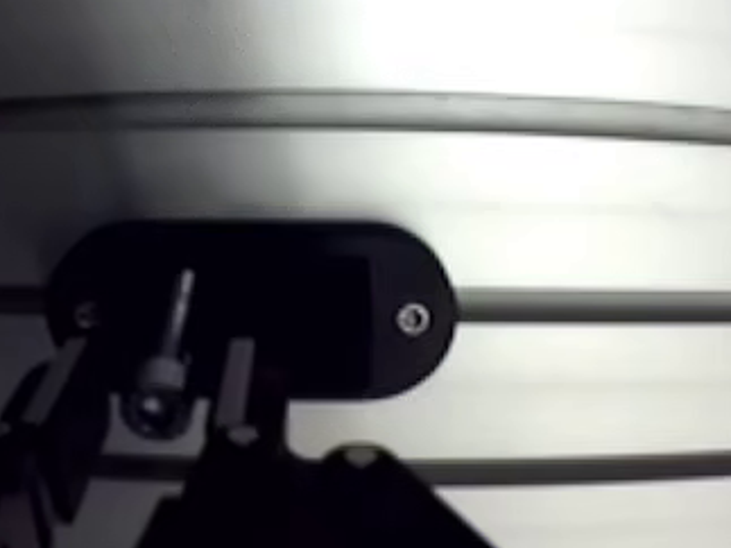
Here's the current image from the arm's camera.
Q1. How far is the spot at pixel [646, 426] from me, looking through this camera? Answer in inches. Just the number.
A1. 9.4

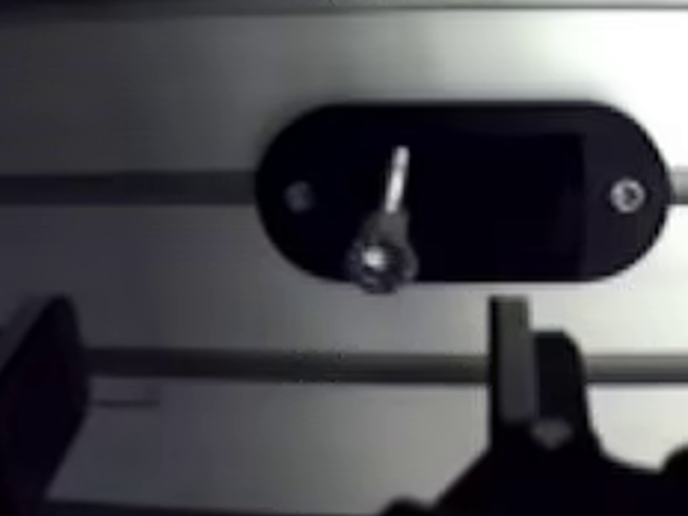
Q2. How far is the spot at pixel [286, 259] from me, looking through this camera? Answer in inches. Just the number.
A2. 11.9

